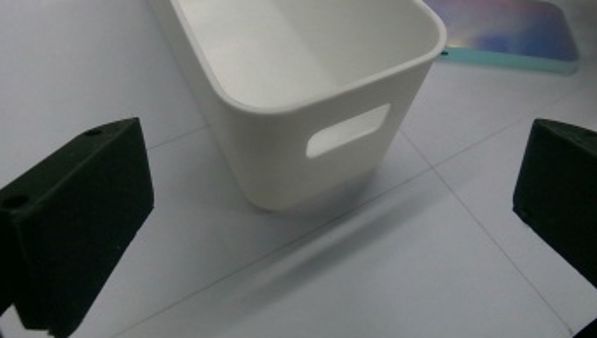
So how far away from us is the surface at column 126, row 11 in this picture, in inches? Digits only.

11.8

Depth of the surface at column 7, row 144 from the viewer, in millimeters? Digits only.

232

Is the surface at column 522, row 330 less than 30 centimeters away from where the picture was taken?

yes

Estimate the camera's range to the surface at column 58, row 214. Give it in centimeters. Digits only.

6.4

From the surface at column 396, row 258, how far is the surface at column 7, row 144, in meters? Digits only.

0.238

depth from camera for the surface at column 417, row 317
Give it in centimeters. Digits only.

18.4

